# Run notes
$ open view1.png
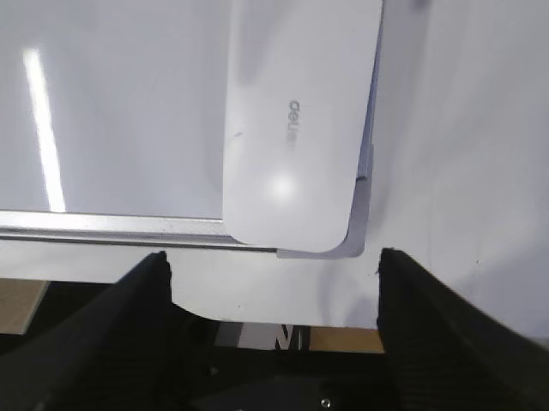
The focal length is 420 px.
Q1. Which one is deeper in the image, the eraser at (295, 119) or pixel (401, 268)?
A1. the eraser at (295, 119)

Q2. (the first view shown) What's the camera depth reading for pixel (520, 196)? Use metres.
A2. 0.228 meters

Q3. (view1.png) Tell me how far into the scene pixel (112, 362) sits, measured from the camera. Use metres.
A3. 0.082 meters

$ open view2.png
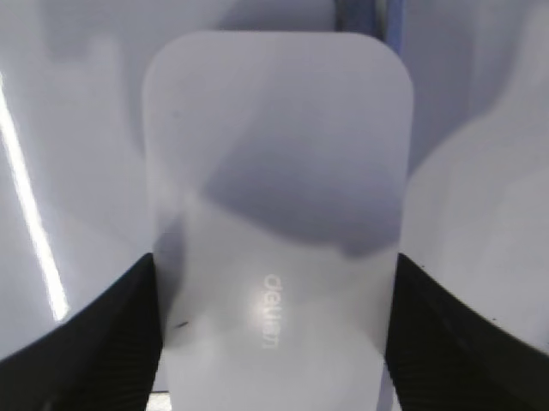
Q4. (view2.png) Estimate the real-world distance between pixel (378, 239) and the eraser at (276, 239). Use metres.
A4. 0.025 meters

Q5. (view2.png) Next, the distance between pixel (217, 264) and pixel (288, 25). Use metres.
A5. 0.068 meters

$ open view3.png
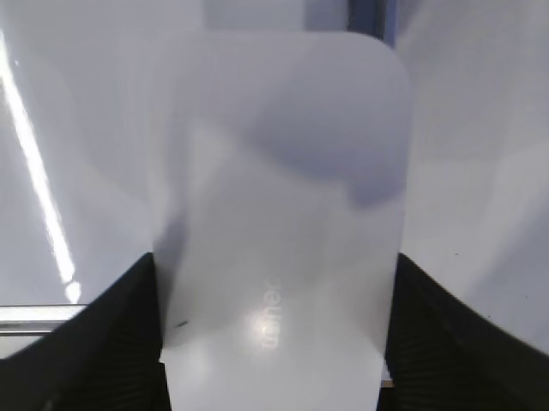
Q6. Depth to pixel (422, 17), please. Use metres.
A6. 0.168 meters

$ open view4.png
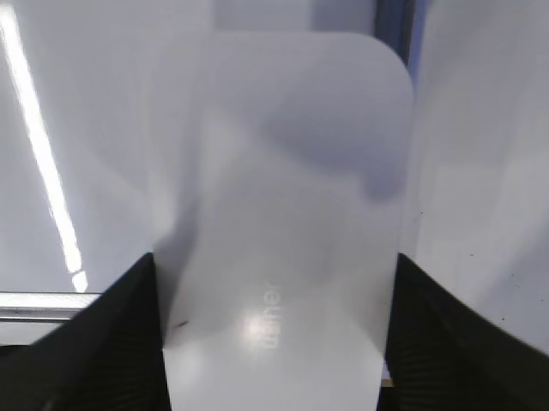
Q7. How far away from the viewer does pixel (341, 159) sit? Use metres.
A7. 0.097 meters

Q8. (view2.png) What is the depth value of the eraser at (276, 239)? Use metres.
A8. 0.102 meters

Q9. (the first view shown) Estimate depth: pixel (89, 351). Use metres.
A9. 0.073 meters

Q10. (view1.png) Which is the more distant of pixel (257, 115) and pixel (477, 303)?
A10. pixel (477, 303)

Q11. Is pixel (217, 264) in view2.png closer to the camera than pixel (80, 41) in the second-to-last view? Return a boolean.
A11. true

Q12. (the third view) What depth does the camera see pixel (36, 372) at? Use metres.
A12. 0.066 meters

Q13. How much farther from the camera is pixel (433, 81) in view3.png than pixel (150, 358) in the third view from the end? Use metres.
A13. 0.078 meters

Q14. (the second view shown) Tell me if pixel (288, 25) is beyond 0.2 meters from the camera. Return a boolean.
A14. false

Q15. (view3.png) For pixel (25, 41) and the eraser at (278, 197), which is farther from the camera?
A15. pixel (25, 41)

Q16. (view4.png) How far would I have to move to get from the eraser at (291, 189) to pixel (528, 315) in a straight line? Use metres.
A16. 0.207 meters

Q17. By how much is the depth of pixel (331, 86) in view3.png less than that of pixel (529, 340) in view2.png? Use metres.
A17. 0.075 meters

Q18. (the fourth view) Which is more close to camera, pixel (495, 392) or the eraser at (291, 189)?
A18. pixel (495, 392)

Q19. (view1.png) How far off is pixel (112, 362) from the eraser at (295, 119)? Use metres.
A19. 0.125 meters

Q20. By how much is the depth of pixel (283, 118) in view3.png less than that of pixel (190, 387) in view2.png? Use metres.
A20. 0.025 meters

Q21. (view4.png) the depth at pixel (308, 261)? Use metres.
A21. 0.104 meters

